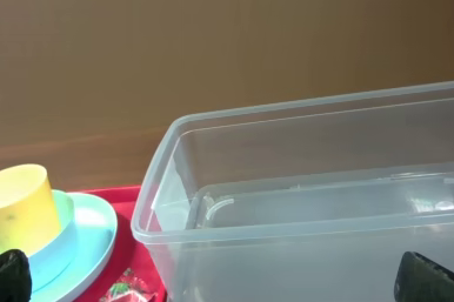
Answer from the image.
Work out how far the gripper fingertips are from the cup @ column 8, row 202. [centimeters]
Answer: 28 centimetres.
